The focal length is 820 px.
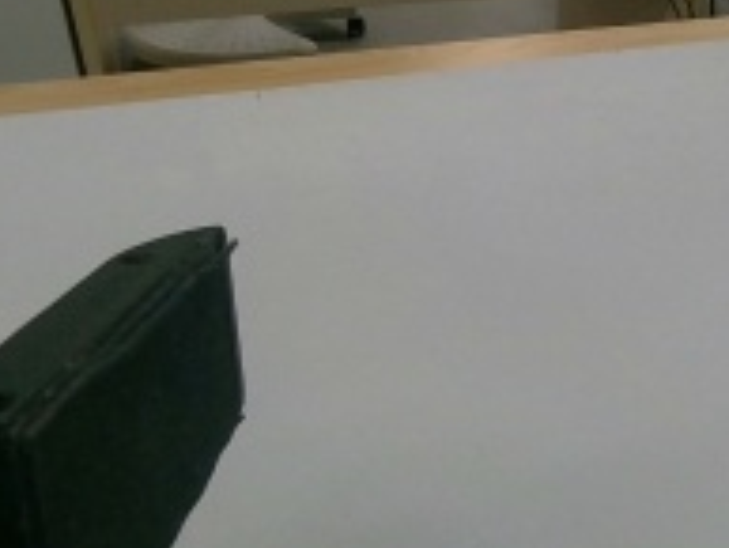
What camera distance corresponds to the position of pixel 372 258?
29.8cm

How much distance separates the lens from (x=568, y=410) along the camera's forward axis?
0.756 ft

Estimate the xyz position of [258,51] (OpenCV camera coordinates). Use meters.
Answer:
(-0.226, -0.491, 1.841)

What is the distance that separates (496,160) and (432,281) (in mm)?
95

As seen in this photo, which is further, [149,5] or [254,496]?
[149,5]

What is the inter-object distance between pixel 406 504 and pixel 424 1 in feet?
4.638

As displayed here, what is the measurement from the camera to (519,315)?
26.7 centimetres

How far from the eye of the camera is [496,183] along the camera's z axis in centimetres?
34.1

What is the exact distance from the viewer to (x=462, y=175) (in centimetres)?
34.6

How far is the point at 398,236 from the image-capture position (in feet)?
1.017

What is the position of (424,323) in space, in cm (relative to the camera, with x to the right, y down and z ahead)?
(2.0, 1.6, 26.7)

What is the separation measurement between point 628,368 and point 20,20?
4.339 ft

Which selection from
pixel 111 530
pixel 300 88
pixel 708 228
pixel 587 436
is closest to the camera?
pixel 111 530

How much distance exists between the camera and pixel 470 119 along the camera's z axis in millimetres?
393

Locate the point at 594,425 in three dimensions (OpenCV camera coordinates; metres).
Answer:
(0.064, 0.042, 0.224)

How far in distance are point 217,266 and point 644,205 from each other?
26.3 cm

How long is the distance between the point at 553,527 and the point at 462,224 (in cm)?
14.1

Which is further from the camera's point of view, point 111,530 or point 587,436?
point 587,436

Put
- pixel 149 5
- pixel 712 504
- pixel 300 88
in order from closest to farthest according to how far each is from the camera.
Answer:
pixel 712 504
pixel 300 88
pixel 149 5

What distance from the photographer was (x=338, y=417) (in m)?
0.235

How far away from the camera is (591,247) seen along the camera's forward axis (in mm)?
296

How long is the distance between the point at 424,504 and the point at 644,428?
6.5cm

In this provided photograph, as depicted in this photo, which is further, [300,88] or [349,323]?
[300,88]
